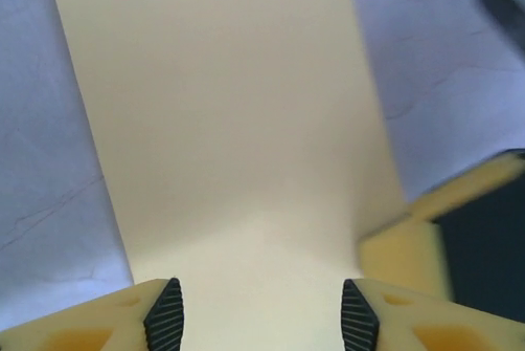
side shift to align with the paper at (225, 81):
Left 1.2 cm
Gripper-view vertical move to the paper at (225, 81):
Up
